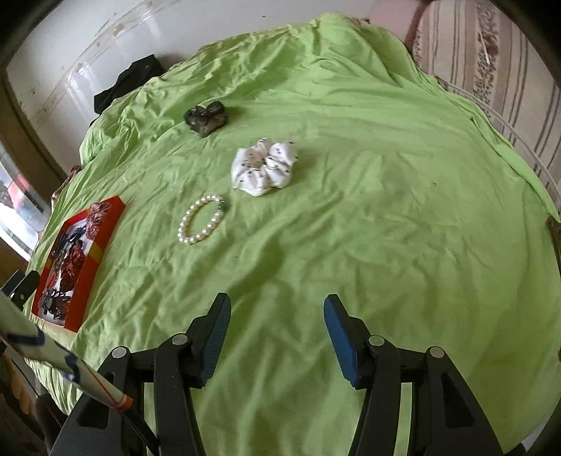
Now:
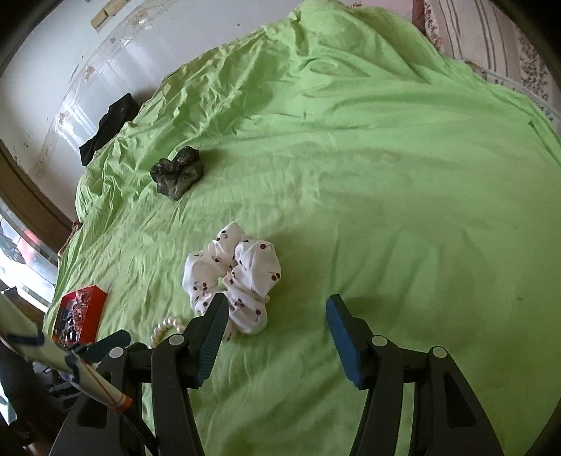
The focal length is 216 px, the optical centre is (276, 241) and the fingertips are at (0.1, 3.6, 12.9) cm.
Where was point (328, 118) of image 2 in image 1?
[326, 98]
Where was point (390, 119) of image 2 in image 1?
[369, 103]
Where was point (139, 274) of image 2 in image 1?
[170, 181]
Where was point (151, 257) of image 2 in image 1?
[186, 167]
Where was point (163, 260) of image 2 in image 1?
[199, 167]
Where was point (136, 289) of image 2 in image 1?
[166, 191]
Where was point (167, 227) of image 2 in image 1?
[198, 151]
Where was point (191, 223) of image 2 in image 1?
[222, 147]
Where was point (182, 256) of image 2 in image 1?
[216, 164]
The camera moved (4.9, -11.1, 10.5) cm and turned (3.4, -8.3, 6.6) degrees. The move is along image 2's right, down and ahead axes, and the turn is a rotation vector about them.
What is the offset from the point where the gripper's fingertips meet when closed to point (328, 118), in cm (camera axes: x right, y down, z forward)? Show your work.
Match in image 1: (326, 98)
Lens distortion: too large to triangulate
Depth ≈ 23.4 cm
Right of the camera ≈ 6.5 cm
Down from the camera ≈ -15.5 cm
Offset = (right, down, depth) − fingertips = (6.5, -15.5, 23.4) − (0.1, 3.6, 12.9) = (6.4, -19.1, 10.5) cm
Would the fingertips close on that exact spot? no
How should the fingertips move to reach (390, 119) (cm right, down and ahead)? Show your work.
Match in image 1: (369, 103)
Lens distortion: too large to triangulate
Depth ≈ 18.3 cm
Right of the camera ≈ 12.4 cm
Down from the camera ≈ -13.4 cm
Offset = (right, down, depth) − fingertips = (12.4, -13.4, 18.3) − (0.1, 3.6, 12.9) = (12.3, -17.0, 5.4) cm
Would the fingertips close on that exact spot? no
